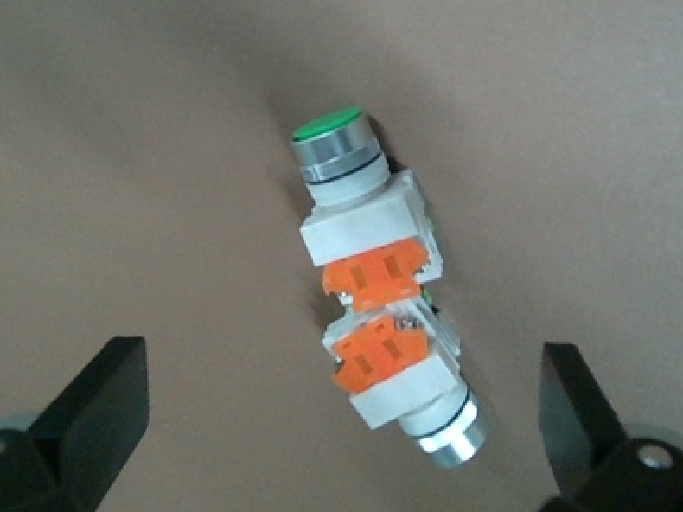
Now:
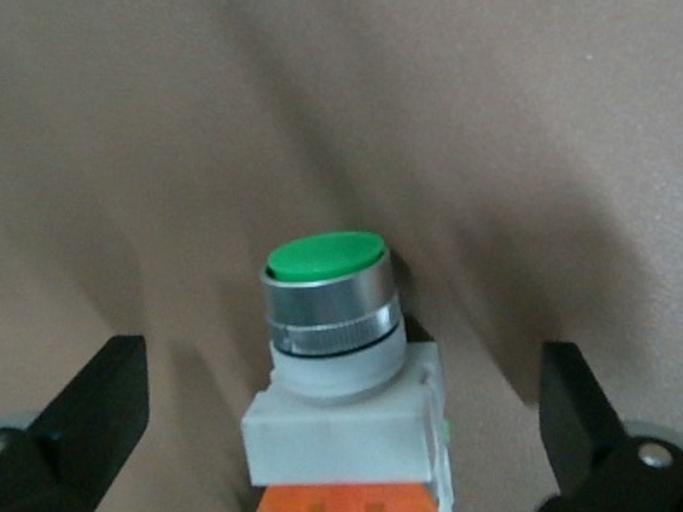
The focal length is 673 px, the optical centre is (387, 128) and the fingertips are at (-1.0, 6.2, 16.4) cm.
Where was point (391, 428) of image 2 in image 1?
[387, 209]
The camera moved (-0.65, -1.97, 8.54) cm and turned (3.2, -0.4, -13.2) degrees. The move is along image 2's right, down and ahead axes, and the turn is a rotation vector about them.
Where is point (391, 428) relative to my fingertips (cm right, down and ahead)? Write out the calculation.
In image 1: (387, 209)
Lens distortion: small
With the camera's turn undone = (387, 209) rotated by (-3.2, 0.4, 13.2) degrees = (369, 245)
Disparity in y = 245 - 428 = -183 px
Pixels from centre = 245 - 128 = 117 px
Depth = (focal length * move down - pixels from centre * move ahead) / disparity = (673 * (-1.97) - 117 * 8.54) / (-183) = (-1325.81 - 999.18) / (-183) = -2324.99 / (-183) = 12.7 cm
Right of the camera = (x - centre x) * depth / focal length = (391 - 387) * 12.7 / 673 = 0.1 cm
Down from the camera = (y - centre y) * depth / focal length = (428 - 128) * 12.7 / 673 = 5.7 cm
Offset = (right, down, depth) - fingertips = (0.1, 5.7, 12.7) - (-1.0, 6.2, 16.4) = (1.1, -0.5, -3.7) cm
Between the fingers? maybe
